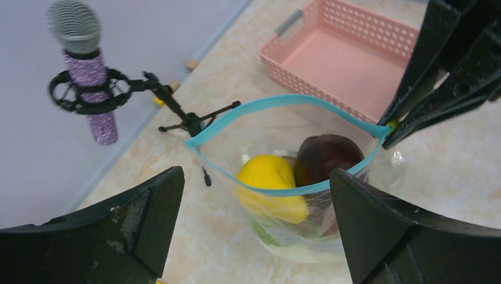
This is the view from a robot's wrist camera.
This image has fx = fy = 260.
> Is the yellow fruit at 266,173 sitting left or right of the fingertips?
right
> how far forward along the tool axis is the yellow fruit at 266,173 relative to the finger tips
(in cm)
6.6
